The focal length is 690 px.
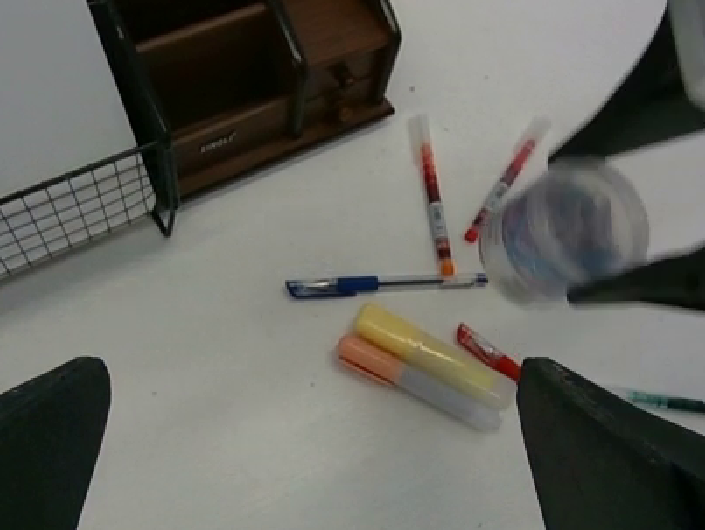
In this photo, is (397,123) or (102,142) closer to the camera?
(102,142)

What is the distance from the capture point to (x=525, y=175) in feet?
1.832

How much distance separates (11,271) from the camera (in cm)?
43.8

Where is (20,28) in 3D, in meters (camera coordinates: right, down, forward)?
(-0.171, -0.121, 0.350)

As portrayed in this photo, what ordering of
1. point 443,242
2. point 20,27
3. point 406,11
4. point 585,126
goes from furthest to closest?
point 406,11 > point 443,242 > point 20,27 > point 585,126

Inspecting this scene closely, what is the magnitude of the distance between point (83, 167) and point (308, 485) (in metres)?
0.233

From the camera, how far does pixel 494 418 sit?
1.487 feet

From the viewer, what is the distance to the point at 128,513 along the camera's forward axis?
0.398 metres

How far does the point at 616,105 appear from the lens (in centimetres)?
27.8

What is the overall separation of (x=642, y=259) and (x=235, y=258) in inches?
10.94

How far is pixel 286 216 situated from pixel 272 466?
183 millimetres

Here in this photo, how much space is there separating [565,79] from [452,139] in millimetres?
134

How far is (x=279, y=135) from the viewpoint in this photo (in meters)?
0.513

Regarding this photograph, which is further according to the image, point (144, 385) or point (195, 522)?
point (144, 385)

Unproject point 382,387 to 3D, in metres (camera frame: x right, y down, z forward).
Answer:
(0.020, 0.082, 0.457)

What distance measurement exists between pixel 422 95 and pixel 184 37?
220 mm

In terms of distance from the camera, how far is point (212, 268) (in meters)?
0.479

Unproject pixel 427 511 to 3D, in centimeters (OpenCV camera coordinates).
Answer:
(4.7, 15.6, 42.5)

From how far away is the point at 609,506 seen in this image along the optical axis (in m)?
0.099

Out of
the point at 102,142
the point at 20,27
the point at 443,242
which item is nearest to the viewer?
the point at 20,27

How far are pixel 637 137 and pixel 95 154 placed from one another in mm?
284

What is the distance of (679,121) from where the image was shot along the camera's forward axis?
0.282m
